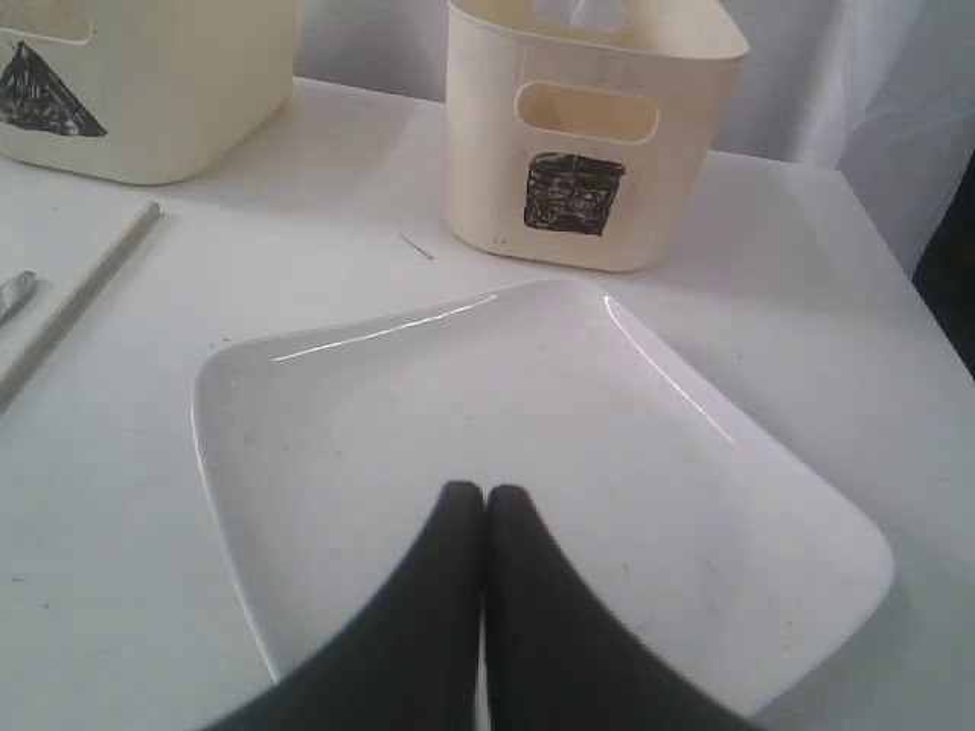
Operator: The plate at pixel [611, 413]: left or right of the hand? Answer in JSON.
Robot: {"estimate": "right"}
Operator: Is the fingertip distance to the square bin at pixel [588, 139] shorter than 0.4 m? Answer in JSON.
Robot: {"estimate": true}
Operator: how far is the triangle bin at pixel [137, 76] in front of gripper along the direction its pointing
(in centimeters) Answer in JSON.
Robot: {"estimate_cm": 36.3}
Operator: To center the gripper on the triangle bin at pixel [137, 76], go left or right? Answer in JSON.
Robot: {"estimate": "left"}
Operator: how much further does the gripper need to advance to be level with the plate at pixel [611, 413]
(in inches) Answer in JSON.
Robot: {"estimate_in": 9.3}
